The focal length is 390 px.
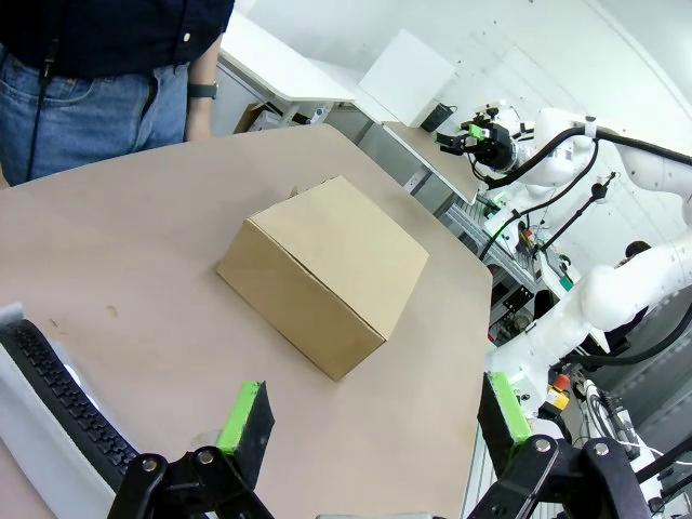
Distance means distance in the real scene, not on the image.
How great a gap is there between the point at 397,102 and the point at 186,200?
1.78 metres

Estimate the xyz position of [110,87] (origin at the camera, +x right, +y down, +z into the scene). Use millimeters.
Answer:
(-320, -242, 426)

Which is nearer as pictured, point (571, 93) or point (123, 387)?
point (123, 387)

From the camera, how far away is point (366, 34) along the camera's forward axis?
2661 mm

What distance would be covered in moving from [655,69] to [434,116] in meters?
2.06

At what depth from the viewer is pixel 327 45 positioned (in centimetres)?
243.0

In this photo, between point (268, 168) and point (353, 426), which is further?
point (268, 168)

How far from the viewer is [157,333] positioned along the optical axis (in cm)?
32.0

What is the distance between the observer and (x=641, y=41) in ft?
6.71

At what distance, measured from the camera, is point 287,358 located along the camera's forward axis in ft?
1.29

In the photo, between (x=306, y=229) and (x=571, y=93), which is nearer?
(x=306, y=229)

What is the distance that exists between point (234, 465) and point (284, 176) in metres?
0.60

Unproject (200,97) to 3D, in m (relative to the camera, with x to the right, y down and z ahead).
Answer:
(-0.260, -0.299, 0.622)

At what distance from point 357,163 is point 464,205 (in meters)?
1.07

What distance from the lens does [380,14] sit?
2571 millimetres

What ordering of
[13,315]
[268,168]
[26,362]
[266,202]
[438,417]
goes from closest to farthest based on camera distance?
[26,362] → [13,315] → [438,417] → [266,202] → [268,168]

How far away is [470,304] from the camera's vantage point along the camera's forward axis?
2.508ft

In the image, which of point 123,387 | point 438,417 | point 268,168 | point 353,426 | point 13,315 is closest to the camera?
point 13,315

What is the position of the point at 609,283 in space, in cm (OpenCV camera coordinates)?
(52.7, 3.6, 66.4)

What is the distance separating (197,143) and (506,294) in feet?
5.75

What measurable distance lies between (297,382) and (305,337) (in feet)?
0.15

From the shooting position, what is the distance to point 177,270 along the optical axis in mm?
382

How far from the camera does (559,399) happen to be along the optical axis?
0.88m
